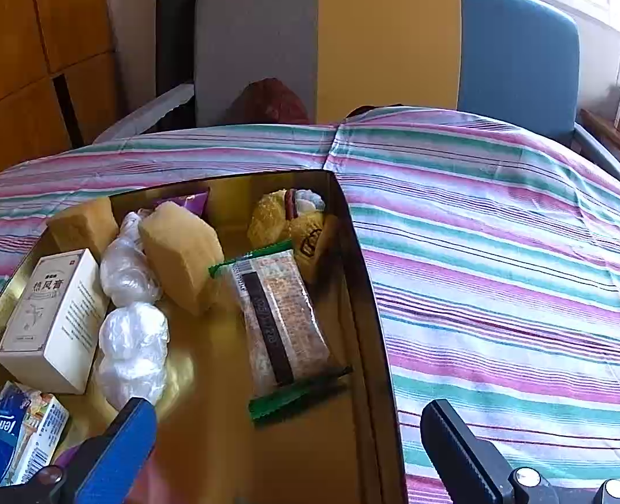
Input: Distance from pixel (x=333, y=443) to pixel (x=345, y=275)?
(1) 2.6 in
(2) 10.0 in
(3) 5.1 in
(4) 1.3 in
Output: 3
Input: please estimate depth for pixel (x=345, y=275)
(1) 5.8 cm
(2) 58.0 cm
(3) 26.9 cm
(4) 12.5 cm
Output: 3
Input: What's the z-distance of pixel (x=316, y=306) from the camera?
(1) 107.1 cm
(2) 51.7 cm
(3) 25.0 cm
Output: 3
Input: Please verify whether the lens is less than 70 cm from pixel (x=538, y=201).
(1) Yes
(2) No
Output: 1
